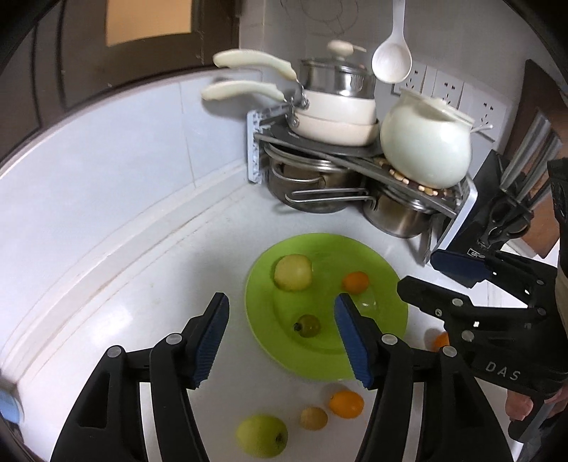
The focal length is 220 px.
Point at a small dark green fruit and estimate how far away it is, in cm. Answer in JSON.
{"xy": [307, 325], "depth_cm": 23.1}
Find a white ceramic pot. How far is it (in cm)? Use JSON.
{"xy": [426, 142], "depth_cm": 21.5}
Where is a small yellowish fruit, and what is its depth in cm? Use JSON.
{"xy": [313, 418], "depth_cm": 16.2}
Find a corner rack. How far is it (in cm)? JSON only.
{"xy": [320, 146], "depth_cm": 32.6}
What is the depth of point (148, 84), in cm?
22.0
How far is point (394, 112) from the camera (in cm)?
24.2
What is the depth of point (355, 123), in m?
0.297
